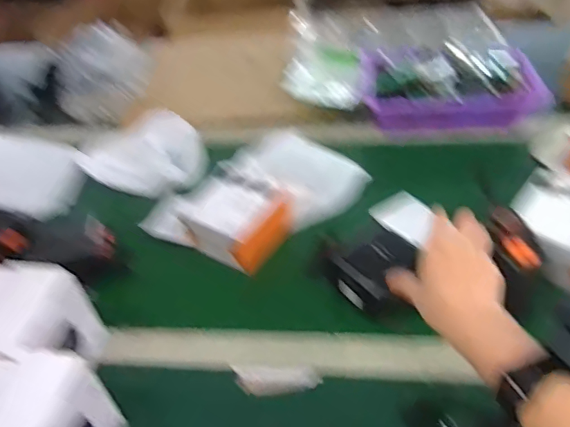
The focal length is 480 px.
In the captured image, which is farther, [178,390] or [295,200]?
[295,200]

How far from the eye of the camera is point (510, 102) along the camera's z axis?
0.758m

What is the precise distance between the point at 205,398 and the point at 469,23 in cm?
98.8

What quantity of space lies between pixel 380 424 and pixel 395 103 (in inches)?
19.58

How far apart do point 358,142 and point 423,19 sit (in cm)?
49.6

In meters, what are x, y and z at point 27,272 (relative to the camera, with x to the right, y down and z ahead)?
(-0.257, 0.059, 0.483)

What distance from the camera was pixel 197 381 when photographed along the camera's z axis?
498 millimetres

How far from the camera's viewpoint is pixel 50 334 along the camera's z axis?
47.3 centimetres

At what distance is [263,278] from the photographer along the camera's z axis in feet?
2.522

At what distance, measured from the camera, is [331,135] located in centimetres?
82.6

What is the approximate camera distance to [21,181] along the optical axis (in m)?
0.780

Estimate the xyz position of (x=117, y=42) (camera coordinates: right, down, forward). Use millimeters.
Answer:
(-347, -354, 999)

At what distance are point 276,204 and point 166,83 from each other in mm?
818

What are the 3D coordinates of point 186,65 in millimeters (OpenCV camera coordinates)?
(-258, -387, 1265)

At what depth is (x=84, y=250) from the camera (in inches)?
23.97

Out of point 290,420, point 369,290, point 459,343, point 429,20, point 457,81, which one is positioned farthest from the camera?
point 429,20

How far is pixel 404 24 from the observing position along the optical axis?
1.156 metres

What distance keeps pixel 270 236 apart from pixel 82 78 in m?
0.638

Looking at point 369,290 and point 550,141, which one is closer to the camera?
point 369,290

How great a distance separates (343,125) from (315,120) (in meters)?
0.064

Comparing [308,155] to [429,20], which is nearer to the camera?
[308,155]

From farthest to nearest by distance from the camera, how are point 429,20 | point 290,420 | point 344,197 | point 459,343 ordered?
point 429,20
point 344,197
point 290,420
point 459,343

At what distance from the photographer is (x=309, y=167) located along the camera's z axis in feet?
2.335
